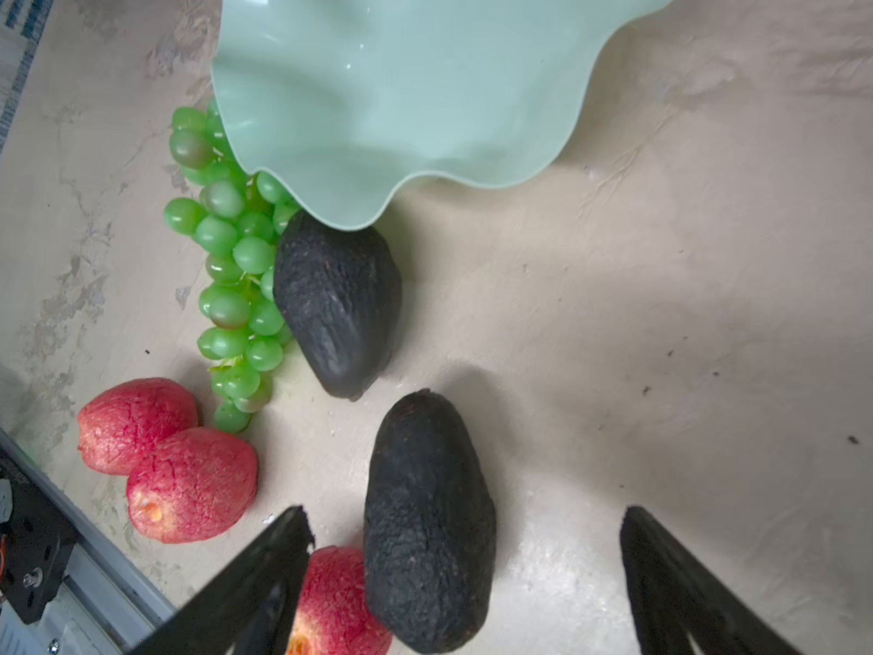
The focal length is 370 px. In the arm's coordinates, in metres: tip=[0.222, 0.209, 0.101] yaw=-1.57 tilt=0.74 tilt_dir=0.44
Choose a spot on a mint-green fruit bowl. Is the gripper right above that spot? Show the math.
Mint-green fruit bowl: at (370, 94)
Spot straight below the gripper: (527, 471)
Error right in the picture ~ -0.090 m
Error up in the picture ~ 0.208 m
Picture right, in the arm's axes = (cos(yaw), sin(yaw)) = (cos(-1.57), sin(-1.57)) = (0.001, -1.000)
Picture up, in the arm's axes = (-sin(yaw), cos(yaw)) = (1.000, 0.001)
Move = error right * picture right + error up * picture up = -0.090 * (0.001, -1.000) + 0.208 * (1.000, 0.001) = (0.208, 0.090) m
New position = tip + move = (0.222, 0.209) + (0.208, 0.090) = (0.430, 0.299) m
Distance to move = sqrt(0.208**2 + 0.090**2) = 0.227 m
Lined up (within 0.02 m)? 0.227 >= 0.02, so no
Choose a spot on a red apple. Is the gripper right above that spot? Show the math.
Red apple: at (192, 485)
Spot straight below the gripper: (527, 471)
Error right in the picture ~ -0.164 m
Error up in the picture ~ -0.009 m
Picture right, in the arm's axes = (cos(yaw), sin(yaw)) = (cos(-1.57), sin(-1.57)) = (0.001, -1.000)
Picture up, in the arm's axes = (-sin(yaw), cos(yaw)) = (1.000, 0.001)
Move = error right * picture right + error up * picture up = -0.164 * (0.001, -1.000) + (-0.009) * (1.000, 0.001) = (-0.009, 0.164) m
New position = tip + move = (0.222, 0.209) + (-0.009, 0.164) = (0.213, 0.373) m
Distance to move = sqrt((-0.009)**2 + 0.164**2) = 0.164 m
Lined up (within 0.02 m)? 0.164 >= 0.02, so no
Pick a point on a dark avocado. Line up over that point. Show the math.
Dark avocado: at (429, 503)
Spot straight below the gripper: (527, 471)
Error right in the picture ~ -0.028 m
Error up in the picture ~ -0.005 m
Picture right, in the arm's axes = (cos(yaw), sin(yaw)) = (cos(-1.57), sin(-1.57)) = (0.001, -1.000)
Picture up, in the arm's axes = (-sin(yaw), cos(yaw)) = (1.000, 0.001)
Move = error right * picture right + error up * picture up = -0.028 * (0.001, -1.000) + (-0.005) * (1.000, 0.001) = (-0.005, 0.028) m
New position = tip + move = (0.222, 0.209) + (-0.005, 0.028) = (0.217, 0.237) m
Distance to move = sqrt((-0.005)**2 + 0.028**2) = 0.028 m
Lined up before moving (within 0.02 m)? 0.028 >= 0.02, so no
